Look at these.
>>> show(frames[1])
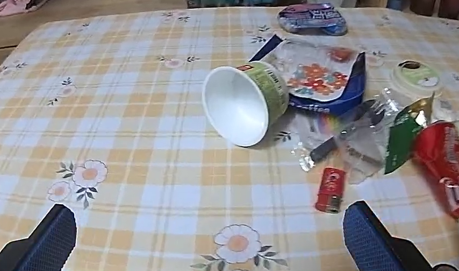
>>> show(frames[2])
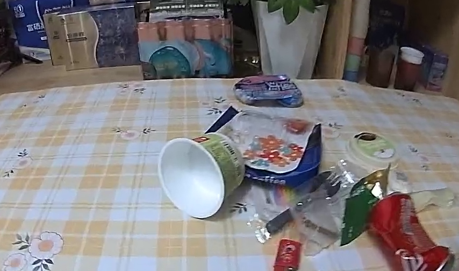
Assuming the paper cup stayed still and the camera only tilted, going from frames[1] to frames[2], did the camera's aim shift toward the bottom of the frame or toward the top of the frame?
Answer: Toward the top of the frame.
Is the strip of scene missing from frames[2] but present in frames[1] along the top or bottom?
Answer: Bottom.
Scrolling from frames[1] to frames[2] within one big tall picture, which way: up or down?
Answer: Up.
